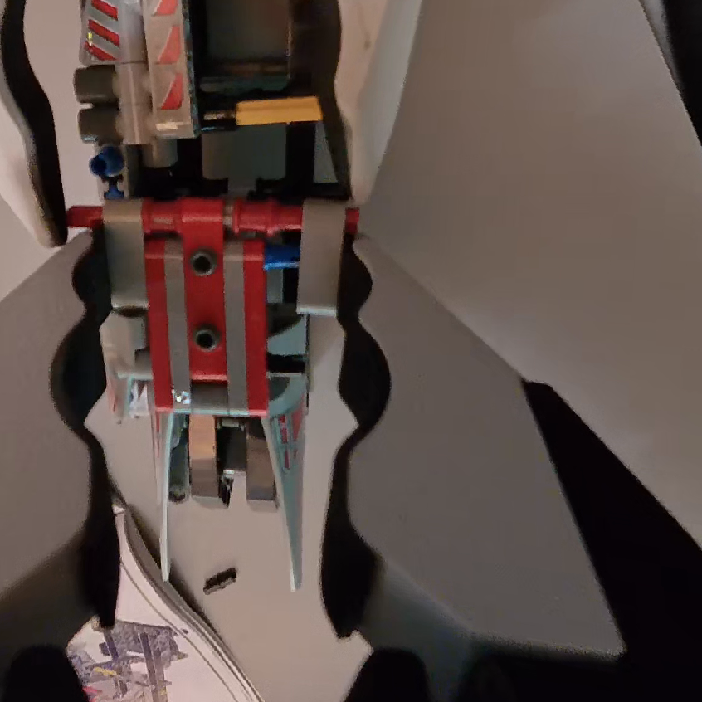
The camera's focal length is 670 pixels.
Of the two, the surface at (109, 352) and the surface at (564, 658), the one nearest the camera is the surface at (564, 658).
The 3D distance between the surface at (507, 475) and the surface at (564, 658) comes to 0.9 in.
The Euclidean distance from the surface at (182, 184) to the surface at (109, 352) measures 1.6 in.
Seen from the camera, the surface at (507, 475) lies at a depth of 3.4 in.
